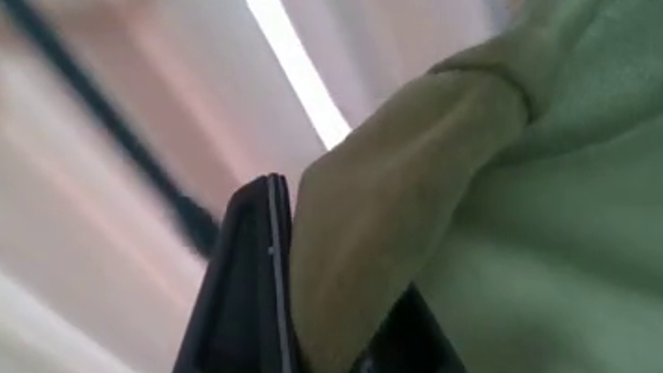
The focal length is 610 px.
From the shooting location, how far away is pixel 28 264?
615mm

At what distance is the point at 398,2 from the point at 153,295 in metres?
0.45

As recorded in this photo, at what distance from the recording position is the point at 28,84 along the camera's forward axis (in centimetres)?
50.6

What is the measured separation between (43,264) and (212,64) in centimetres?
29.4

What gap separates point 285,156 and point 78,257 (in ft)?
0.84

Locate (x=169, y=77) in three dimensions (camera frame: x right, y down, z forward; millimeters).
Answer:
(-149, -101, 551)

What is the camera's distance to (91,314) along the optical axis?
70.2 cm

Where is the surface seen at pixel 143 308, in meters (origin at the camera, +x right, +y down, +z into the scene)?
(-0.241, 0.157, 0.746)

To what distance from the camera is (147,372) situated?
82.7 cm

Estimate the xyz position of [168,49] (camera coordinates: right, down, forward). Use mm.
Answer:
(-145, -121, 528)

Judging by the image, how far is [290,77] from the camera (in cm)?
59.5

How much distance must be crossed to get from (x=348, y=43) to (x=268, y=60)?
9.2 centimetres

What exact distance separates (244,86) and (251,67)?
0.066ft

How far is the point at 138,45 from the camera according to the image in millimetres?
523

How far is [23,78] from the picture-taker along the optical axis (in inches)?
19.73

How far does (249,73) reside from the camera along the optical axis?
56.8 cm

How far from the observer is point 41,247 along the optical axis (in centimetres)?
61.2
